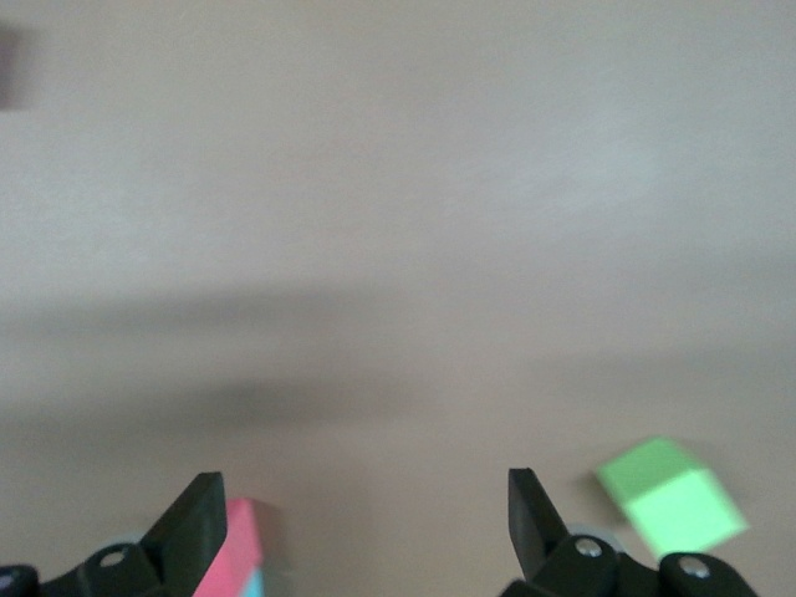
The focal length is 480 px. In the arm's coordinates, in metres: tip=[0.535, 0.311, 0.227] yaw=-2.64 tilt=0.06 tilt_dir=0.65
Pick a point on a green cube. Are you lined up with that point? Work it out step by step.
Green cube: at (673, 500)
Going straight down, the gripper lands at: (401, 337)
Error right in the image ≈ 0.200 m
Error up in the image ≈ -0.111 m
Image right, in the arm's axes = (cos(yaw), sin(yaw)) = (cos(-2.64), sin(-2.64)) = (-0.877, -0.481)
Image up, in the arm's axes = (-sin(yaw), cos(yaw)) = (0.481, -0.877)
Move = error right × image right + error up × image up = 0.200 × (-0.877, -0.481) + (-0.111) × (0.481, -0.877) = (-0.229, 0.001) m
Target = tip + move = (0.535, 0.311) + (-0.229, 0.001) = (0.306, 0.312) m
Distance to move = √((-0.229)² + 0.001²) = 0.229 m
Lined up (within 0.02 m)? 0.229 ≥ 0.02, so no
